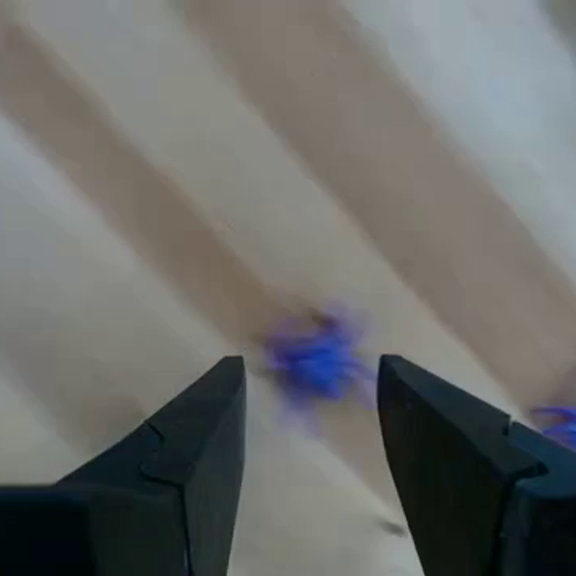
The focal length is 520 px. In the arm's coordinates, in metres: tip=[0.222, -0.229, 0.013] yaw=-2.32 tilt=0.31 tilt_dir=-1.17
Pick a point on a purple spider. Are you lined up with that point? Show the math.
Purple spider: pixel (319, 370)
Where the gripper would land: (298, 353)
Error right in the image ≈ 0.006 m
Error up in the image ≈ -0.005 m
Image right, in the arm's axes = (cos(yaw), sin(yaw)) = (cos(-2.32), sin(-2.32)) = (-0.681, -0.732)
Image up, in the arm's axes = (-sin(yaw), cos(yaw)) = (0.732, -0.681)
Move = error right · image right + error up · image up = 0.006 · (-0.681, -0.732) + (-0.005) · (0.732, -0.681) = (-0.008, -0.001) m
Goal = tip + move = (0.222, -0.229) + (-0.008, -0.001) = (0.214, -0.230) m
Distance to move = √((-0.008)² + (-0.001)²) = 0.008 m
Lined up (within 0.02 m)? 0.008 < 0.02, so yes
